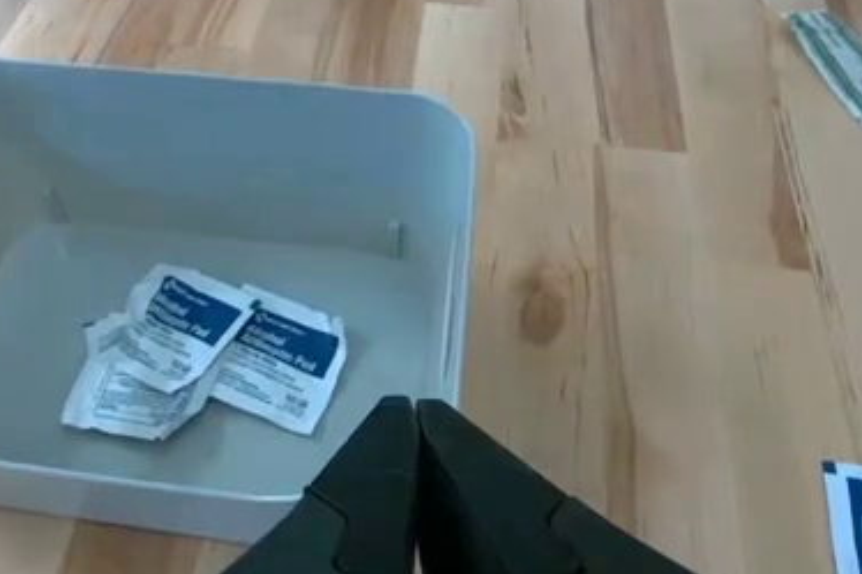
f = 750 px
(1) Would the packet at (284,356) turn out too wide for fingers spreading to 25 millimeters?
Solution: yep
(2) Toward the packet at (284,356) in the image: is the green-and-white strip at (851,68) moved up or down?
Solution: down
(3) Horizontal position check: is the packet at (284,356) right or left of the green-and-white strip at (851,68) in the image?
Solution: left
